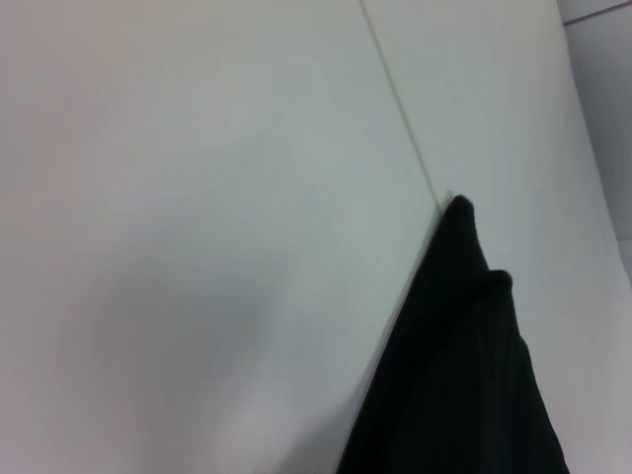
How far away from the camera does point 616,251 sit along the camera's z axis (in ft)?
2.872

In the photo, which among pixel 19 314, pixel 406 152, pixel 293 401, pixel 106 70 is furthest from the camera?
pixel 406 152

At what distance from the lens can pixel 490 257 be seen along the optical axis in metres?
0.392

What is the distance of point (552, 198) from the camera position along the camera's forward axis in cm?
57.6

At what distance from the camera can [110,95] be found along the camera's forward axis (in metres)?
0.153

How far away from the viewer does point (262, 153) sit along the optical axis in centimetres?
20.4

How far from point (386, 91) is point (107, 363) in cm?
21.0

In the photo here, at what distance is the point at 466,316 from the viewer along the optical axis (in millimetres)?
284

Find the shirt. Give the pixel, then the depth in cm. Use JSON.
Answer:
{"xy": [464, 384], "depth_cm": 26.0}

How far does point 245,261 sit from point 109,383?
6.1 cm

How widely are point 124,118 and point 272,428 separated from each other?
3.94 inches

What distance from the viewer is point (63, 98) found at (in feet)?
0.465

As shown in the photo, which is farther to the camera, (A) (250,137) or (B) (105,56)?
(A) (250,137)

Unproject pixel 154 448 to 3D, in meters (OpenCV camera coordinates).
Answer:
(-0.037, 0.050, 0.147)

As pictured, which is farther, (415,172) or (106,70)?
(415,172)

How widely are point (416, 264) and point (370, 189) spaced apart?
51 millimetres

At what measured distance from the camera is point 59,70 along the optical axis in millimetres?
142

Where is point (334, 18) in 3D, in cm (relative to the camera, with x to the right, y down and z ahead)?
(1.1, -9.8, 26.6)
